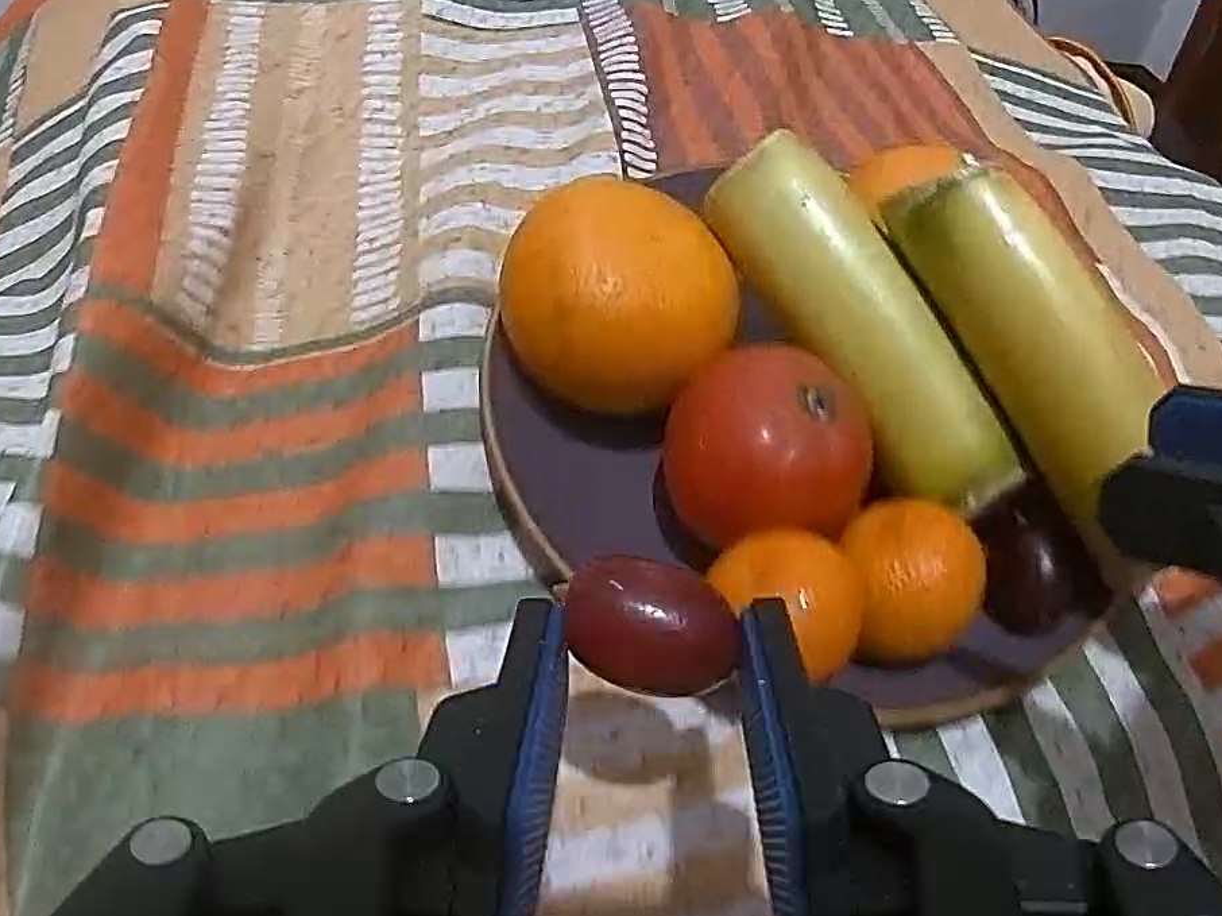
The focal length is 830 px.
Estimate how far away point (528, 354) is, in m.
0.20
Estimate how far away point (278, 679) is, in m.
0.17
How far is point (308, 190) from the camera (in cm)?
27.6
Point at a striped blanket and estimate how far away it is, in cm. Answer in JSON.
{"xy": [250, 352], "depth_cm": 23.1}
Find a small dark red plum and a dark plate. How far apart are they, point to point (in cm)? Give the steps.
Small dark red plum: at (652, 623), depth: about 11.5 cm
Dark plate: at (582, 474), depth: about 20.5 cm
Offset across the image: about 2.3 cm
Depth offset = 20.5 - 11.5 = 9.0 cm
Distance = sqrt(offset across the image^2 + depth offset^2) = sqrt(2.3^2 + 9.0^2) = 9.3 cm
